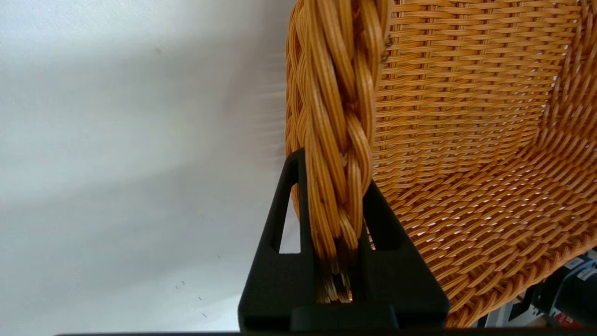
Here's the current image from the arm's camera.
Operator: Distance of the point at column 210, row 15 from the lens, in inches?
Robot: approximately 5.8 inches
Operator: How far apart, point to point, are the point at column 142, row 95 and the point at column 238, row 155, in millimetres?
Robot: approximately 59 millimetres
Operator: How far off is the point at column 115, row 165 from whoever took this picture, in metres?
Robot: approximately 0.153 metres
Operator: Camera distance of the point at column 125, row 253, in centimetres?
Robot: approximately 17.2 centimetres
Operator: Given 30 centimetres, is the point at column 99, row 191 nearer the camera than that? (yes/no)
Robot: yes
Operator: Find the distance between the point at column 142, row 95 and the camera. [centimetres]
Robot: approximately 14.8 centimetres
